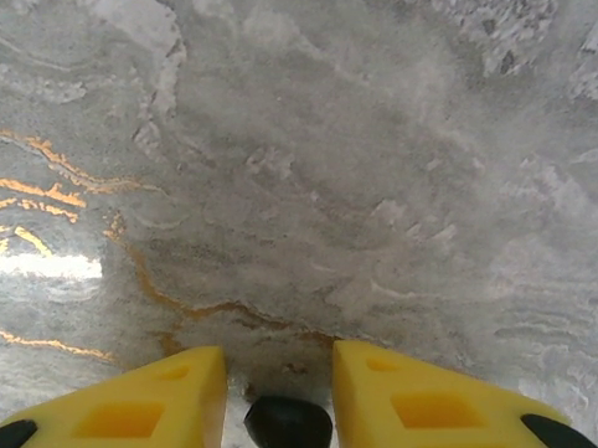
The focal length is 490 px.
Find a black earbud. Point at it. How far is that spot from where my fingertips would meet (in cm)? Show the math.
Where the fingertips would meet: pixel (277, 366), depth ≈ 9.3 cm
Black earbud: pixel (292, 436), depth ≈ 8.8 cm
Forward = object depth − fingertip depth = 8.8 − 9.3 = -0.5 cm
Right of the fingertips ≈ 0.3 cm
Down from the fingertips ≈ 1.1 cm
Total distance = √(forward² + right² + down²) = √((-0.5)² + 0.3² + 1.1²) = 1.2 cm
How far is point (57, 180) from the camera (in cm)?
7.9
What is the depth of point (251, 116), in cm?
7.7
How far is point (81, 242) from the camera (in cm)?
8.2
